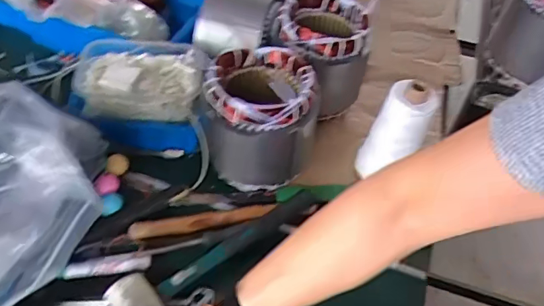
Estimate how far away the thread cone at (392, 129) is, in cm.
70.5
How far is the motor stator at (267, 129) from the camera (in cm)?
69.6
